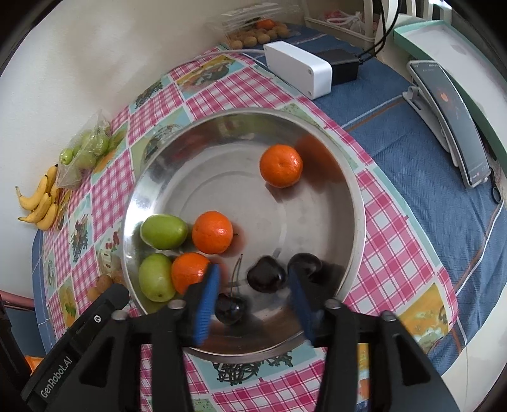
I'm curious how wide the dark cherry @ (266, 276) is. Measure in metres. Number only.
0.026

